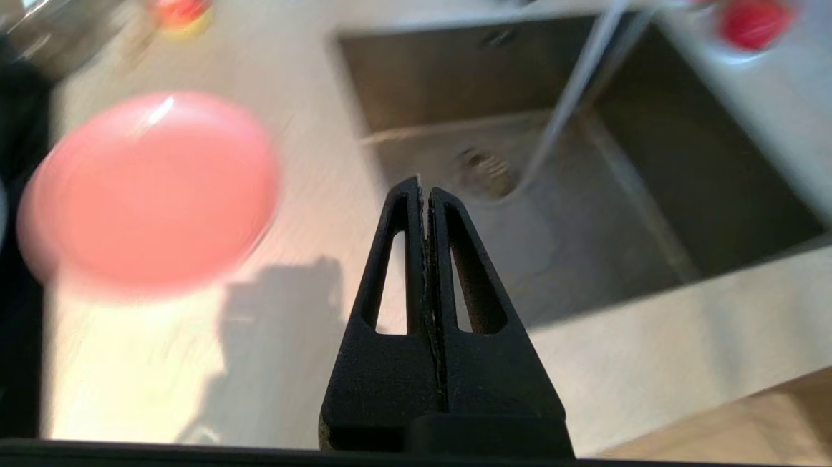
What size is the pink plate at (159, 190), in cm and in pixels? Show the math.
Real size ≈ 19.9 cm
Opposite edges: (27, 190), (276, 190)
Size in the image = 276 - 27 = 249 px
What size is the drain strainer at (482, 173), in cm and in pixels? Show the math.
Real size ≈ 9.2 cm
Opposite edges: (461, 168), (517, 183)
Size in the image = √((517 - 461)² + (183 - 168)²) = 58 px
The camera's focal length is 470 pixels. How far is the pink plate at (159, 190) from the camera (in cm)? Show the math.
Distance = focal length × real size / size in the image = 470 × 19.9 / 249 = 37.6 cm
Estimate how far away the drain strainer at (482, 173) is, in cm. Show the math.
Distance = focal length × real size / size in the image = 470 × 9.2 / 58 = 74.6 cm
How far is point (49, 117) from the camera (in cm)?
44.0
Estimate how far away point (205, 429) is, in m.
0.329
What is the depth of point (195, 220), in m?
0.406
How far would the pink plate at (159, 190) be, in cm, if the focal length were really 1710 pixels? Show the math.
Distance = focal length × real size / size in the image = 1710 × 19.9 / 249 = 136.7 cm
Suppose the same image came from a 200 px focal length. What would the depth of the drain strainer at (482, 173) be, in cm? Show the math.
Distance = focal length × real size / size in the image = 200 × 9.2 / 58 = 31.7 cm
